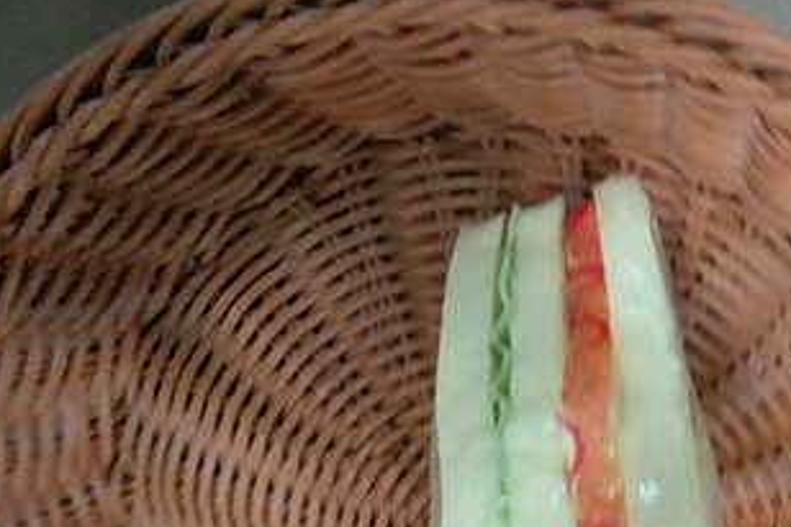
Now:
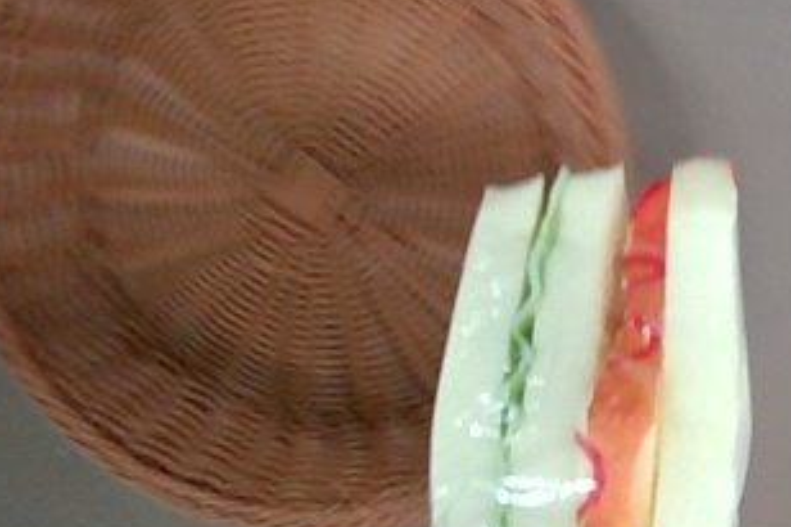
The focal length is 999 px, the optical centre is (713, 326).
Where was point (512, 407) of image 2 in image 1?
moved
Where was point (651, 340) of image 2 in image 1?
moved
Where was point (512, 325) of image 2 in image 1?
moved
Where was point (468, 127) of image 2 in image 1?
out of view
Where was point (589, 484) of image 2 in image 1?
moved
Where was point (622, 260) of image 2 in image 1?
moved
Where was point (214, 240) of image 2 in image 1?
out of view
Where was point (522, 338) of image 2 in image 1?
moved
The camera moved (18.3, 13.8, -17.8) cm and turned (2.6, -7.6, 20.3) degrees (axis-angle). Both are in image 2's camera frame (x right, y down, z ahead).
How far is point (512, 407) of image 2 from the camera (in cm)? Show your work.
In image 1: it moved, so can't triangulate
Depth ≈ 13.4 cm
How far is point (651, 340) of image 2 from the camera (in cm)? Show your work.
In image 1: it moved, so can't triangulate
Depth ≈ 13.7 cm
